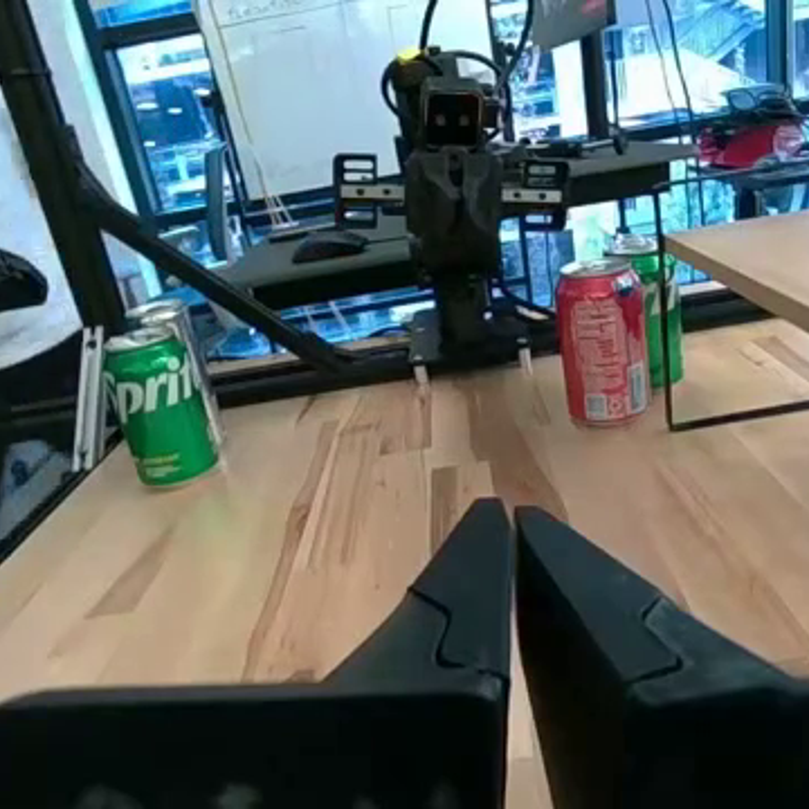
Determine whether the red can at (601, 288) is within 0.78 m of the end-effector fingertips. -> yes
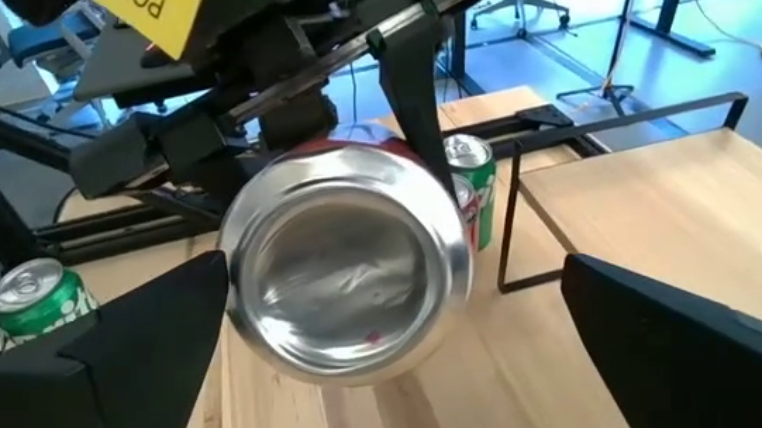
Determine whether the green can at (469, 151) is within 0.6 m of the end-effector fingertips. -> yes
